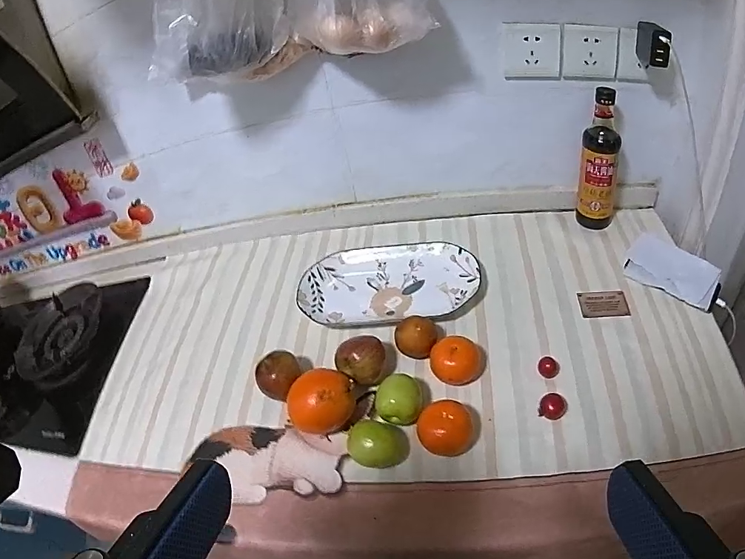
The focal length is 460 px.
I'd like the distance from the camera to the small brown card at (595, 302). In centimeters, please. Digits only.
63.7
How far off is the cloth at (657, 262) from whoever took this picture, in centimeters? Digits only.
64.1
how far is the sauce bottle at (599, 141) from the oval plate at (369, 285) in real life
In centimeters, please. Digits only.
42.3
